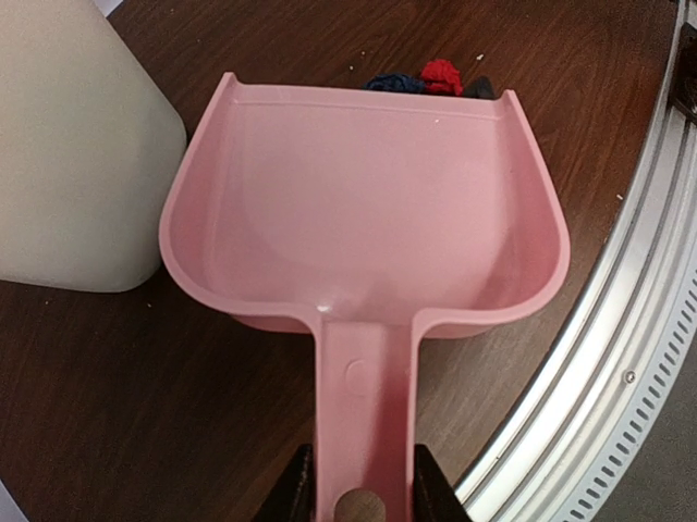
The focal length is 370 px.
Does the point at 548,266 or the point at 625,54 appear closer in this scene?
the point at 548,266

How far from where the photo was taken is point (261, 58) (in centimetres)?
31.8

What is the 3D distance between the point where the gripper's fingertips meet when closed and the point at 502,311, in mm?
57

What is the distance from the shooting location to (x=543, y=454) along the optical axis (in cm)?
23.5

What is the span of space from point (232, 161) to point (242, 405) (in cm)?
19.4

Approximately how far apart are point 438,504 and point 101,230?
0.239 m

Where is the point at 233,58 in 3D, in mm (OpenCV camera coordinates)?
(-129, -223, 322)

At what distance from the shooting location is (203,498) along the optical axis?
9.90 inches

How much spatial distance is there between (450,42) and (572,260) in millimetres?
234

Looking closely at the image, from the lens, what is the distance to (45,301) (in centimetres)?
29.6

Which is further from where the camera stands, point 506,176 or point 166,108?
point 166,108

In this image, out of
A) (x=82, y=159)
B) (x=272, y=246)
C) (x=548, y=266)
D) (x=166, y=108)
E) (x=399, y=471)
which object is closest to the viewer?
(x=399, y=471)

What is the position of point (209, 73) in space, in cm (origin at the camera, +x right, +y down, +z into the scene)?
(-15.4, -20.7, 32.1)

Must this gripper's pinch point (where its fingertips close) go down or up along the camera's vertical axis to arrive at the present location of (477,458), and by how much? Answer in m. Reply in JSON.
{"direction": "down", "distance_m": 0.087}

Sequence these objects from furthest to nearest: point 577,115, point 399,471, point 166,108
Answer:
1. point 577,115
2. point 166,108
3. point 399,471

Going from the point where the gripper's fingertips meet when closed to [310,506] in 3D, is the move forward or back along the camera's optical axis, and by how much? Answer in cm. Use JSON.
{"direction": "back", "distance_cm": 2.7}

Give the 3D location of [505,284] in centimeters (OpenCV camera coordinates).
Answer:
(5.5, 0.5, 12.9)

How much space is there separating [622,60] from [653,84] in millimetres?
46

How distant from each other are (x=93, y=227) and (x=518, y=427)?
0.327 meters

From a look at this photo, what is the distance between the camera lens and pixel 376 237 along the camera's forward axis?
0.452 ft

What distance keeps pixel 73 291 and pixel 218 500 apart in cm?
24.6

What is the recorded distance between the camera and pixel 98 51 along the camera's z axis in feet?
0.510

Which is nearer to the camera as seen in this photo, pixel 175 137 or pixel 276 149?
pixel 276 149

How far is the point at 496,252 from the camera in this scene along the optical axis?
0.136m

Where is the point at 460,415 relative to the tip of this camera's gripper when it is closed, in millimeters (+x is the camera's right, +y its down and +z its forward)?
(74, 53, 155)

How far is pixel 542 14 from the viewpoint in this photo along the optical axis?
30.4cm

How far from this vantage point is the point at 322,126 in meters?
0.154
